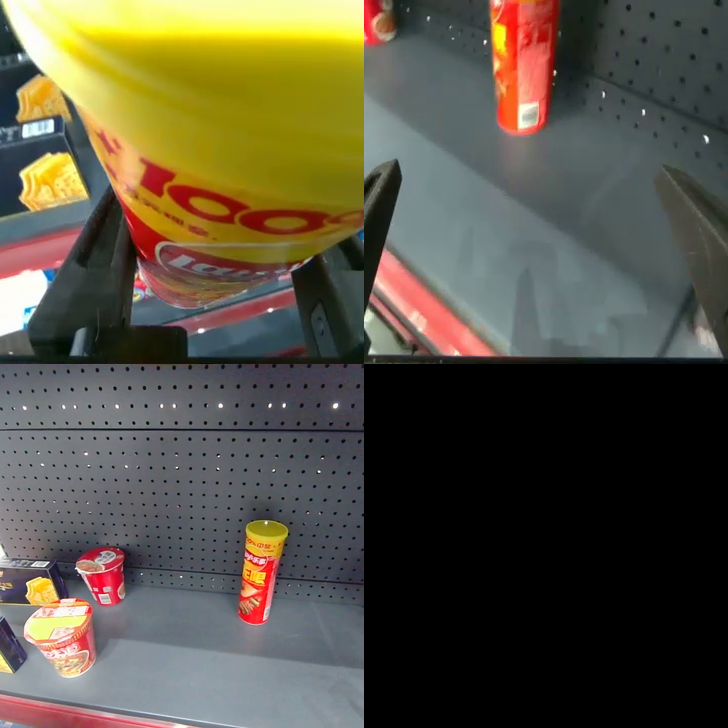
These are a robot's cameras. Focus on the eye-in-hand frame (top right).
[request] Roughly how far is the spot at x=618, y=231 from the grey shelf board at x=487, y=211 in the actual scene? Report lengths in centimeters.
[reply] about 13.7 centimeters
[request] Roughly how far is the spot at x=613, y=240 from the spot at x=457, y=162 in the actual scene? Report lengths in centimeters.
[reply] about 19.6 centimeters
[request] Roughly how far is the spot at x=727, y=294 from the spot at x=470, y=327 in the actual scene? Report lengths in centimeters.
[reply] about 24.1 centimeters
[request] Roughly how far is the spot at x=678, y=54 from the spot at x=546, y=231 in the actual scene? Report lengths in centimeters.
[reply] about 22.1 centimeters
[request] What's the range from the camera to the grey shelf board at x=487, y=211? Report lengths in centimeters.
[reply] about 34.8 centimeters
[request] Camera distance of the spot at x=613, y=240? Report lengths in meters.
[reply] about 0.341 meters
